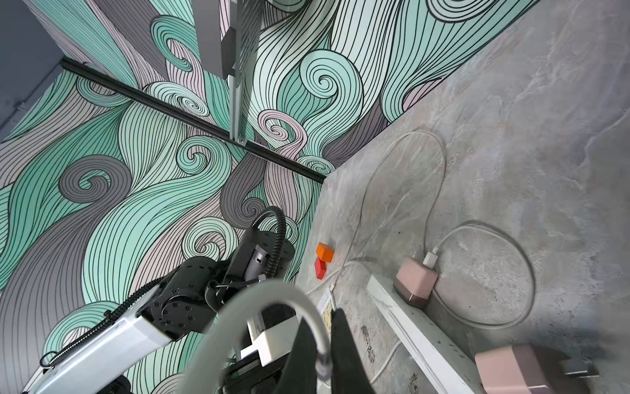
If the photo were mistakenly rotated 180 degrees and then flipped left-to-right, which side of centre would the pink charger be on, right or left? Right.
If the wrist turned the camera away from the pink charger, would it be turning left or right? Left.
